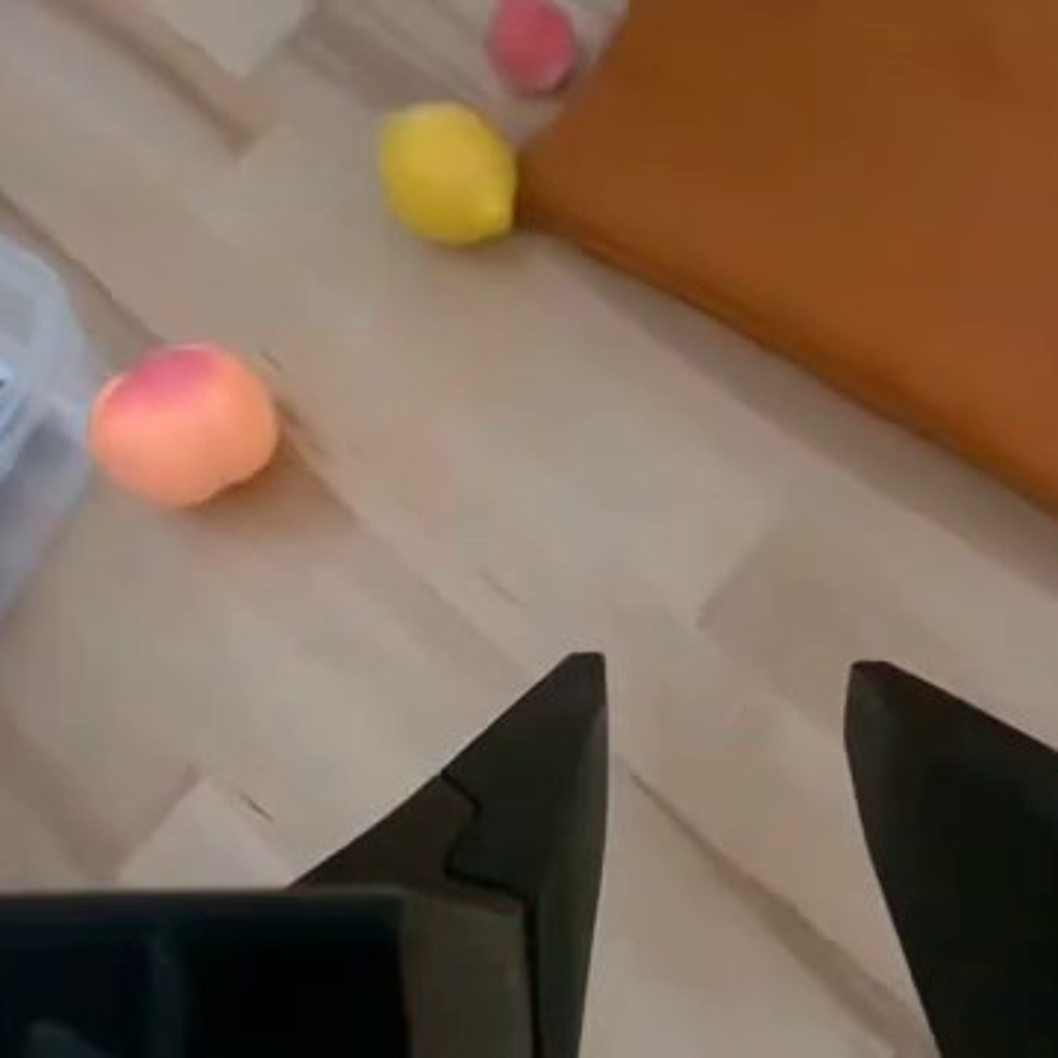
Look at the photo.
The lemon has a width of 1.7 inches.
